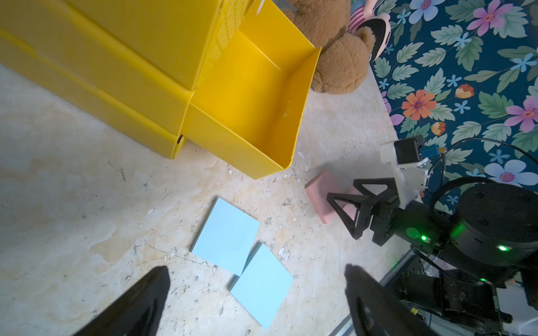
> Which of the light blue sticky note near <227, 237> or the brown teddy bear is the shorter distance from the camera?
The light blue sticky note
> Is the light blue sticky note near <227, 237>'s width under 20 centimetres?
Yes
